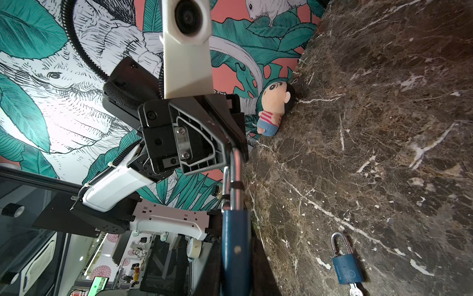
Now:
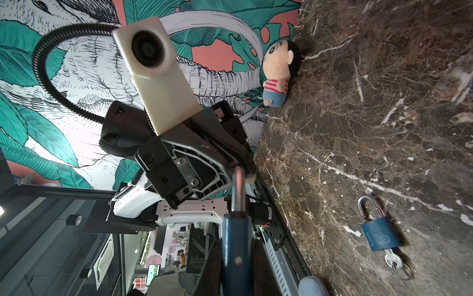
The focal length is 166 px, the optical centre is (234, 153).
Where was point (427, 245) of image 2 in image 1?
[384, 283]
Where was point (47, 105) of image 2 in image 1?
[33, 81]
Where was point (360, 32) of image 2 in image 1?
[347, 94]
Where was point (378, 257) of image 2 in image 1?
[343, 290]
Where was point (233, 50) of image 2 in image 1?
[236, 77]
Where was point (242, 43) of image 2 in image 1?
[246, 73]
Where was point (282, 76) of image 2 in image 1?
[278, 111]
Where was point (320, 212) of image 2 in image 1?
[296, 241]
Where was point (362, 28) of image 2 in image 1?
[349, 91]
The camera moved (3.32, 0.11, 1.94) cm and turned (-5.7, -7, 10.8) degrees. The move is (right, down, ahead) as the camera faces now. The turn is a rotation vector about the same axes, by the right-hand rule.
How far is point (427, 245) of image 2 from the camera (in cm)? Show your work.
Match in image 1: (384, 283)
Lens distortion: small, but non-square pixels can throw off triangulation
Depth ≈ 19.3 cm
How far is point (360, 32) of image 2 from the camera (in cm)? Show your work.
Match in image 1: (347, 94)
Lens distortion: small, but non-square pixels can throw off triangulation
Depth ≈ 31.1 cm
